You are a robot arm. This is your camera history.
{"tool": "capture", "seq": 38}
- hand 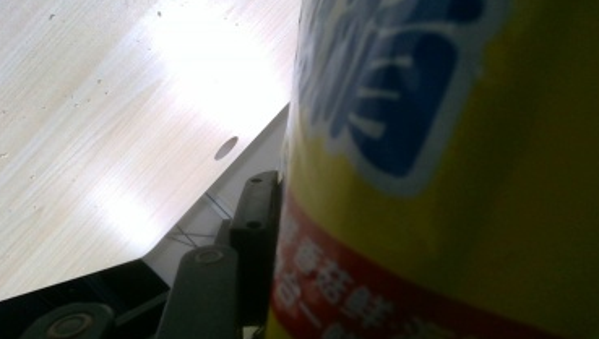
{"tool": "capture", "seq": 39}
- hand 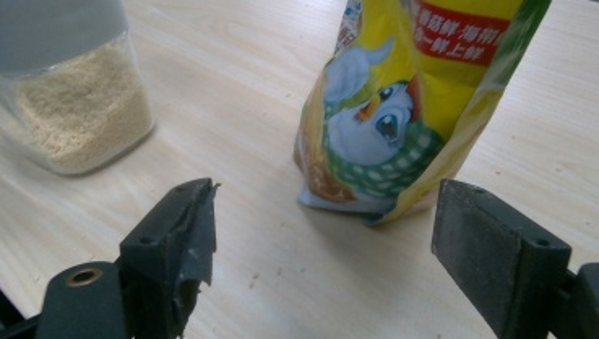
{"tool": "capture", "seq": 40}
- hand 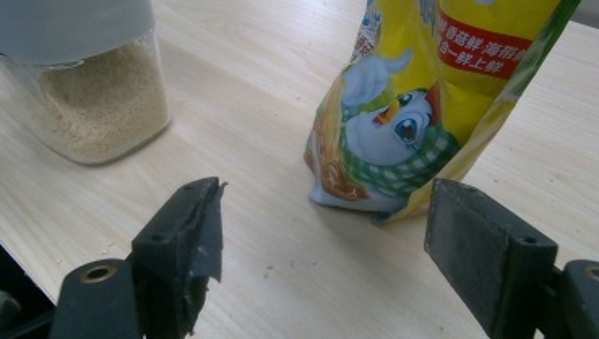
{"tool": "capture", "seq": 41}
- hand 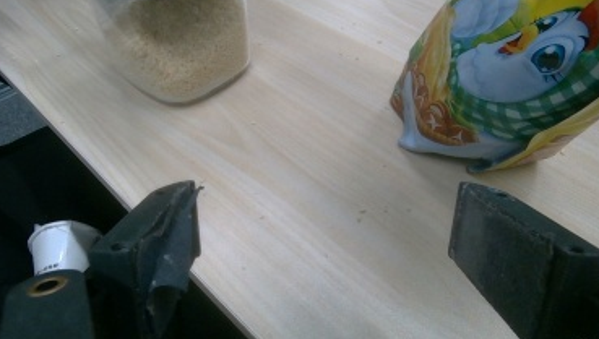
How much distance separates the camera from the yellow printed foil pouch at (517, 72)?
12.7 cm
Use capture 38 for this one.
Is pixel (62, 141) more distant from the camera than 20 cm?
Yes
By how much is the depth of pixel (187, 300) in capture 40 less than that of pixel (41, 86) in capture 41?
15.1 cm
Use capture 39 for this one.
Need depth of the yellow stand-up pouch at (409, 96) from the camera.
11.7 cm
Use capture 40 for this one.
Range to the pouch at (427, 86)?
13.1 cm
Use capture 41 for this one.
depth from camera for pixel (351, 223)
16.6 cm
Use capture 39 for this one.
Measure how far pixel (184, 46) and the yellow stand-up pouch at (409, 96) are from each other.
25.7 cm
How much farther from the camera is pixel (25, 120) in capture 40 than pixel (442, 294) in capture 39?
7.4 cm
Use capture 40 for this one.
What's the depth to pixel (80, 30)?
15.6 cm
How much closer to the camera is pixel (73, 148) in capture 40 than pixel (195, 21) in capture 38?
7.6 cm
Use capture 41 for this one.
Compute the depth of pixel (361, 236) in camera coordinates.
16.1 cm
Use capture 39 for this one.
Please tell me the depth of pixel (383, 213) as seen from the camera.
16.7 cm
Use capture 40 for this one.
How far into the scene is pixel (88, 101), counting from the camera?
18.5 cm
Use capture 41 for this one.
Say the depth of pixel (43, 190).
26.4 cm
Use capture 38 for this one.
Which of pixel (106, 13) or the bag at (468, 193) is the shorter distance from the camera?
The bag at (468, 193)
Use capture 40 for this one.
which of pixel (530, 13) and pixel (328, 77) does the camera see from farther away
Pixel (328, 77)
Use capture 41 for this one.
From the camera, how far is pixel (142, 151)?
19.1 cm
